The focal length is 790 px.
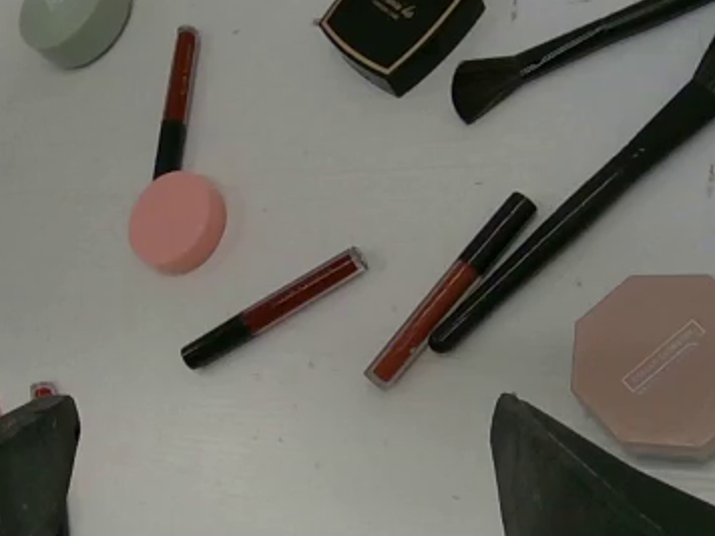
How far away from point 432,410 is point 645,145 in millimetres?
140

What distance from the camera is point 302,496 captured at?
348 millimetres

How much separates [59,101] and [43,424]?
447 mm

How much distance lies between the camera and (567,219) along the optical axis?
33.2cm

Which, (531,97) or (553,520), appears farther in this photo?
(531,97)

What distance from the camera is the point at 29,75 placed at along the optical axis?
55.2 cm

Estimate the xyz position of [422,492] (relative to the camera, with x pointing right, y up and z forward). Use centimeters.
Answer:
(2.7, -9.5, 32.6)

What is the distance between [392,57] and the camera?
39.3 cm

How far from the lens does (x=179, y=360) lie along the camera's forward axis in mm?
406

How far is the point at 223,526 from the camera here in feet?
1.178

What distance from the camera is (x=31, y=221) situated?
497 mm

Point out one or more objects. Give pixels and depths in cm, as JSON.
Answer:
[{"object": "slim red-and-black stick", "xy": [173, 97], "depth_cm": 46.4}, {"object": "pink disc", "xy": [175, 223], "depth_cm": 41.9}, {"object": "fuller black brush", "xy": [617, 177], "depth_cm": 33.0}, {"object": "slim black brush", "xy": [657, 9], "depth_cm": 35.3}, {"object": "pale grey-green round jar", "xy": [75, 7], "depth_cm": 50.7}, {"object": "black square compact", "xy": [400, 15], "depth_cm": 39.9}]

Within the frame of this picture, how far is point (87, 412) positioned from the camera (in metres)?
0.420

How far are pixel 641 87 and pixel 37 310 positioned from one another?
0.352 metres

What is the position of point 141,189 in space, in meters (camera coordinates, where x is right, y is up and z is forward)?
(-0.128, 0.046, 0.463)

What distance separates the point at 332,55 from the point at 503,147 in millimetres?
119

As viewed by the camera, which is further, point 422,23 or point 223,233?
point 223,233

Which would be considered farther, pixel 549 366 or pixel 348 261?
pixel 348 261
